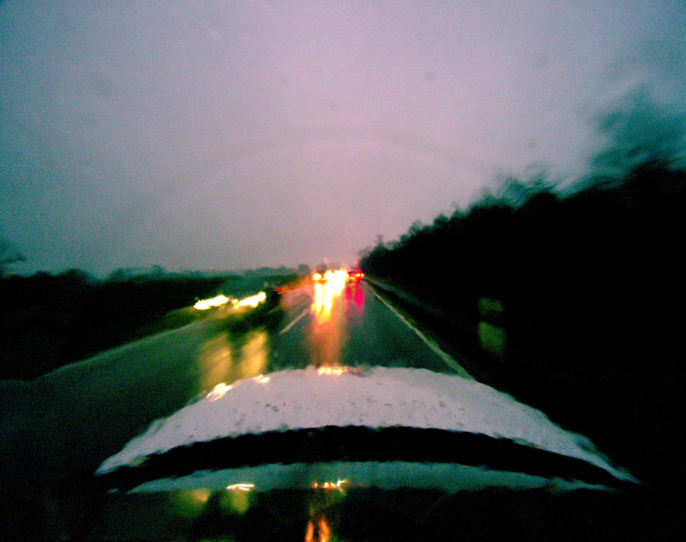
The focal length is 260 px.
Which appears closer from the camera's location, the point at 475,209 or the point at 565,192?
the point at 565,192

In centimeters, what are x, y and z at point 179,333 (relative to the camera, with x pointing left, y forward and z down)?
(501, 765, 187)

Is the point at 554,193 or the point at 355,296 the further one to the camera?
the point at 355,296

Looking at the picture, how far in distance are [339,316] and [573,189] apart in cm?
1055

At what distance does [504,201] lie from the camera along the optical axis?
12632mm

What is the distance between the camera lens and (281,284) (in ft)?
34.5

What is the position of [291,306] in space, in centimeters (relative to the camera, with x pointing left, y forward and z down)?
(252, 1149, 162)

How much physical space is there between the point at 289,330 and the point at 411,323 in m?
3.42

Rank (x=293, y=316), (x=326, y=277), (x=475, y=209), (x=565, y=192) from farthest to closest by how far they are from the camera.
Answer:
1. (x=326, y=277)
2. (x=475, y=209)
3. (x=565, y=192)
4. (x=293, y=316)

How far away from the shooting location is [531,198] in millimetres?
11361

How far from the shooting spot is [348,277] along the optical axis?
2489cm

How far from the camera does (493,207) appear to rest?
14.3 meters

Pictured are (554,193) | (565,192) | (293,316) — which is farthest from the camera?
(554,193)

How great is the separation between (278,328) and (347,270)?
1809 cm

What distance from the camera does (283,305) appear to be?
427 inches

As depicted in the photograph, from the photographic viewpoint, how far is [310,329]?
671cm

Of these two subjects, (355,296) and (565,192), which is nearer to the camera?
(565,192)

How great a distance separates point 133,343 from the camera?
243 inches

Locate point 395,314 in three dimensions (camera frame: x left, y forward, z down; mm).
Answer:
(-1678, 9050, 1573)

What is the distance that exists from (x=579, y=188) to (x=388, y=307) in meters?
8.80

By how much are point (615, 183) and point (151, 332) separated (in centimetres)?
1594

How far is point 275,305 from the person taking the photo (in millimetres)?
9784

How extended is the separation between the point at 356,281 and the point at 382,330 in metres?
18.4
